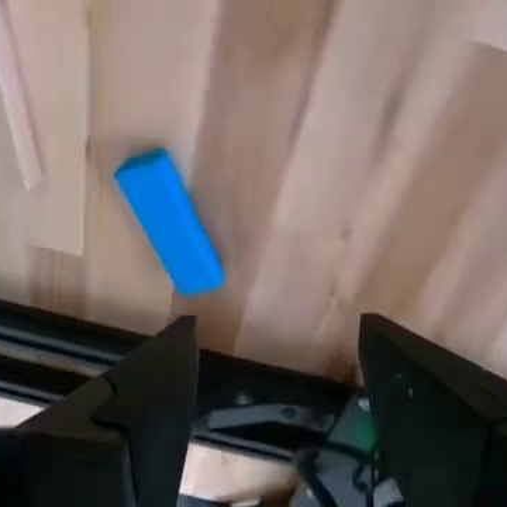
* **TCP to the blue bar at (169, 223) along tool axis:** 0.121 metres
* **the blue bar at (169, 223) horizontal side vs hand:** Left
